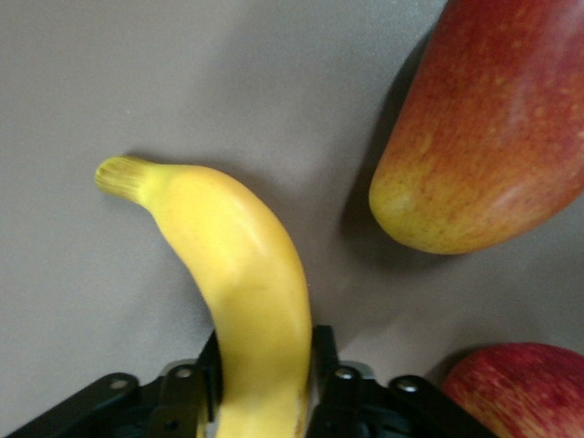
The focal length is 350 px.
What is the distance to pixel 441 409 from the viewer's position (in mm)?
98

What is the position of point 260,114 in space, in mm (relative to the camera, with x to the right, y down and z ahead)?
(-14, -45, 147)

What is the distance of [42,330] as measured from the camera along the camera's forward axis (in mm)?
169

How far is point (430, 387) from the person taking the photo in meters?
0.108

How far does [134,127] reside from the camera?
152mm

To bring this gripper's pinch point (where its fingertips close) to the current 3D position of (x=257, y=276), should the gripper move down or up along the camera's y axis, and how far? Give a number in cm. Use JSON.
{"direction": "up", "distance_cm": 4.4}

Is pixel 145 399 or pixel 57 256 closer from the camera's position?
pixel 145 399

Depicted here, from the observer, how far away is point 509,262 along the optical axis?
0.488ft

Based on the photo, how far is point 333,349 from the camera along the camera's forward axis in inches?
5.34

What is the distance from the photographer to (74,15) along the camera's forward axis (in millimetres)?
147

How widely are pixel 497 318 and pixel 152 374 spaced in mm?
160

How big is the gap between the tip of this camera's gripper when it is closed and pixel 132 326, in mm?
67

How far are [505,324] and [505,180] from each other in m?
0.088

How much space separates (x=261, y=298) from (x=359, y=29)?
0.110 meters

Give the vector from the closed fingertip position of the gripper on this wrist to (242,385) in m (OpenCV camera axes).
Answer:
(-0.009, -0.003, -0.036)

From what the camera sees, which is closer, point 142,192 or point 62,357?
point 142,192

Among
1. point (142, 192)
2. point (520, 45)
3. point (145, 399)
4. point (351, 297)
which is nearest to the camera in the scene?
point (520, 45)

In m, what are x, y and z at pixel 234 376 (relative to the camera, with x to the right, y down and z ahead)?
(-0.022, 0.056, 0.129)

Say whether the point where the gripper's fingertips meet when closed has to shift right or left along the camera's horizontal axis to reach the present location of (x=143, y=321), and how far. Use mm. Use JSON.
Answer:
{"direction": "left", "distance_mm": 60}

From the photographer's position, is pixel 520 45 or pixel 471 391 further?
pixel 471 391

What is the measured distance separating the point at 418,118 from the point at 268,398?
0.353ft

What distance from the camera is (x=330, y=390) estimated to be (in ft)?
0.349

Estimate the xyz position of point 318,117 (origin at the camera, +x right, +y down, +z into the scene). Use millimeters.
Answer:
(9, -43, 145)

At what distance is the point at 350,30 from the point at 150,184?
9.9cm

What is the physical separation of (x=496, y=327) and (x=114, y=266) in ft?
0.568

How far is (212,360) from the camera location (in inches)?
5.05

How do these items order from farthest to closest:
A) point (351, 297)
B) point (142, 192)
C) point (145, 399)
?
point (351, 297) > point (142, 192) > point (145, 399)
